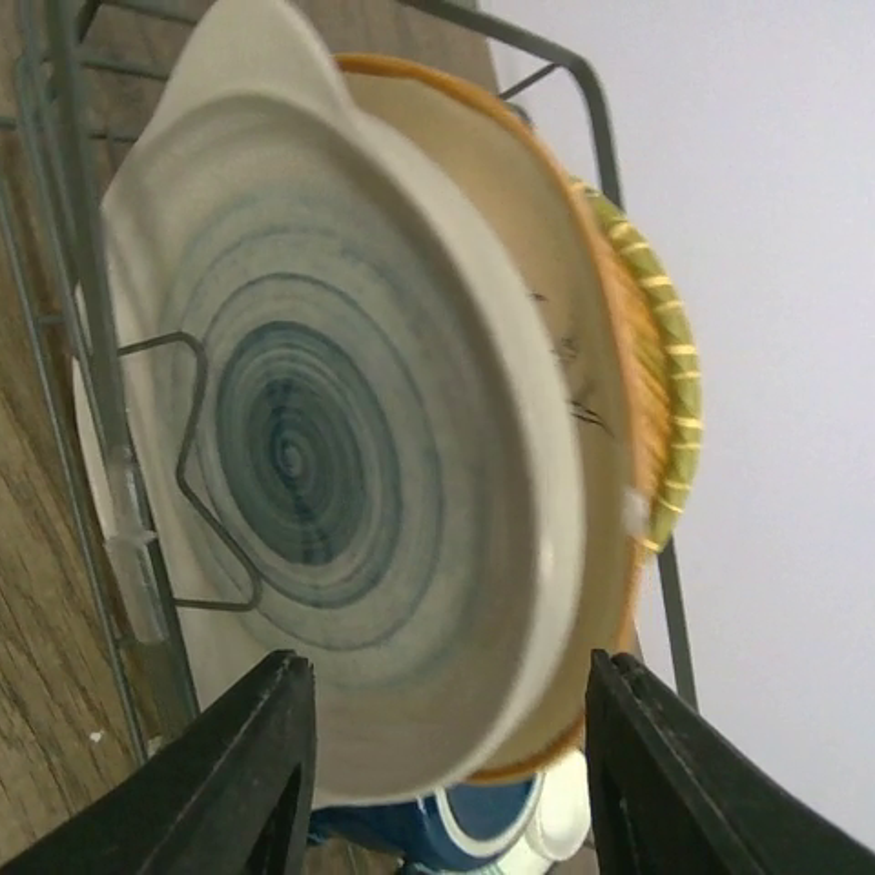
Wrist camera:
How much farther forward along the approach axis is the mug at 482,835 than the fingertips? 3 inches
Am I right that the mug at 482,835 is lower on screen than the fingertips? Yes
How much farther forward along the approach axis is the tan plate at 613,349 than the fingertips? 3 inches
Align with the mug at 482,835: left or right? Right
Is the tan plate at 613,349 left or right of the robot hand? Right
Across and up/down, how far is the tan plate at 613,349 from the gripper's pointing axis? 1 inch right, 1 inch up
